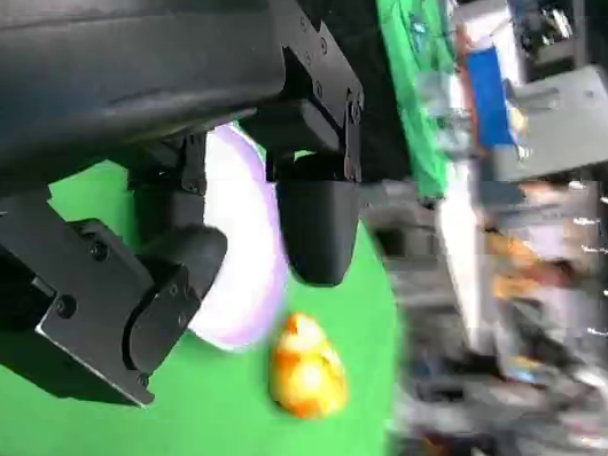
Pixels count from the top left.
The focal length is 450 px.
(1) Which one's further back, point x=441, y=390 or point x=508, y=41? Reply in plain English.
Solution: Of the pair point x=441, y=390 and point x=508, y=41, the one farther out is point x=441, y=390.
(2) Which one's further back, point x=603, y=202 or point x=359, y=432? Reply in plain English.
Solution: Of the pair point x=603, y=202 and point x=359, y=432, the one farther out is point x=603, y=202.
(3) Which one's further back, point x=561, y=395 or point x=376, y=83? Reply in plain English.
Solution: Of the pair point x=561, y=395 and point x=376, y=83, the one farther out is point x=561, y=395.
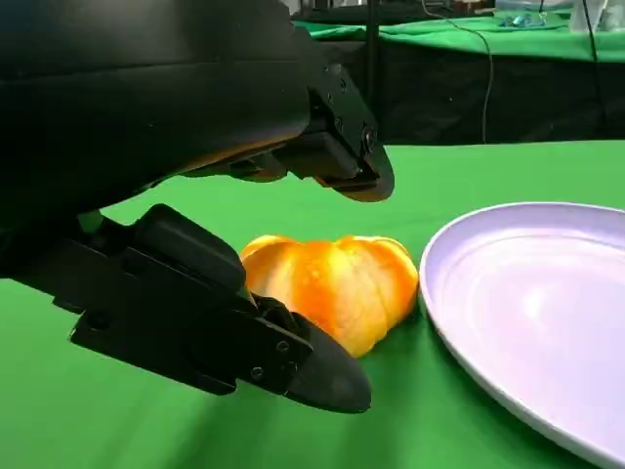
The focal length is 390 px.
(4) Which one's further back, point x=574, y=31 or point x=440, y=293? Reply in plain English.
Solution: Of the pair point x=574, y=31 and point x=440, y=293, the one farther out is point x=574, y=31.
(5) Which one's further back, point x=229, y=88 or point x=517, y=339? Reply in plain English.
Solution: Of the pair point x=229, y=88 and point x=517, y=339, the one farther out is point x=517, y=339.
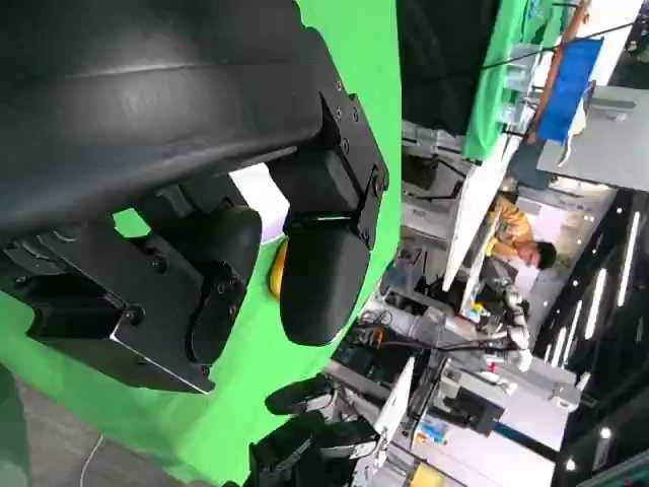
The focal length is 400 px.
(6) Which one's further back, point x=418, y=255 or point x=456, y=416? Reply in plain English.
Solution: Of the pair point x=418, y=255 and point x=456, y=416, the one farther out is point x=418, y=255.
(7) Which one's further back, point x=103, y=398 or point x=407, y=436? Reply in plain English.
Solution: Of the pair point x=103, y=398 and point x=407, y=436, the one farther out is point x=407, y=436.
